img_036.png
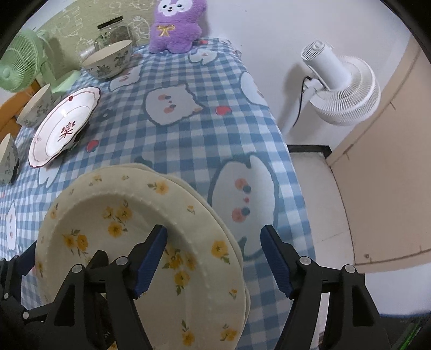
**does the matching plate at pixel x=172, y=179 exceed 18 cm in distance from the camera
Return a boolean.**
false

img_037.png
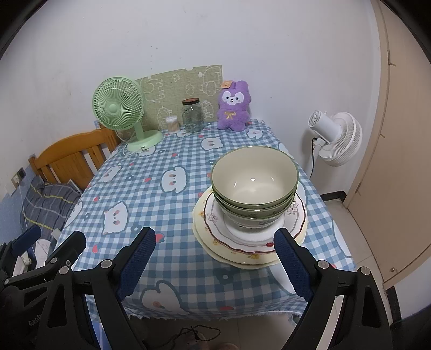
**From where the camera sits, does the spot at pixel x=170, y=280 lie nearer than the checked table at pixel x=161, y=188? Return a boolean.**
true

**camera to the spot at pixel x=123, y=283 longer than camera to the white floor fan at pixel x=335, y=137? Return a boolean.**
false

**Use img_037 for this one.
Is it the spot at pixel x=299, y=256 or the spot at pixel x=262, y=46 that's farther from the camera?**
spot at pixel x=262, y=46

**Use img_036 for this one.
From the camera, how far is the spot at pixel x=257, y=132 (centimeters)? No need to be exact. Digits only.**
20

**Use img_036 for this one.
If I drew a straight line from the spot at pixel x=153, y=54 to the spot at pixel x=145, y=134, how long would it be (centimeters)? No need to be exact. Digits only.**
29

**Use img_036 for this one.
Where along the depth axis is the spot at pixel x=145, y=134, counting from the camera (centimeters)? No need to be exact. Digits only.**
19

